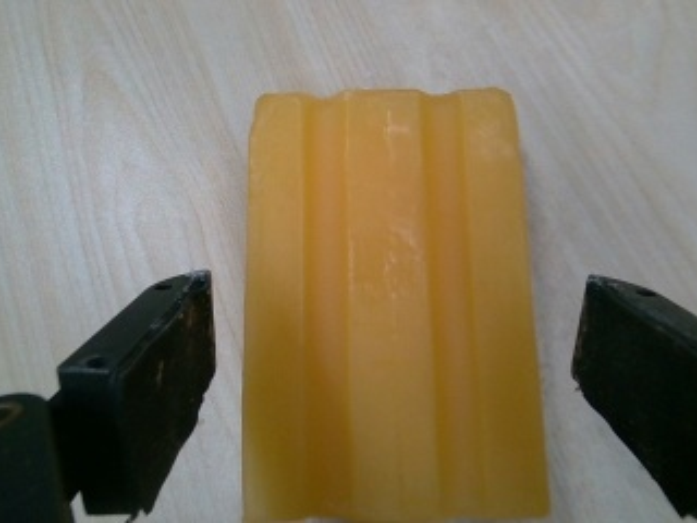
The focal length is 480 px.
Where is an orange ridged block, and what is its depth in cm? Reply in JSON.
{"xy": [393, 295], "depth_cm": 11.5}
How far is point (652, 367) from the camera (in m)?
0.07
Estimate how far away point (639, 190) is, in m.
0.15
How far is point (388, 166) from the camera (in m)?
0.12
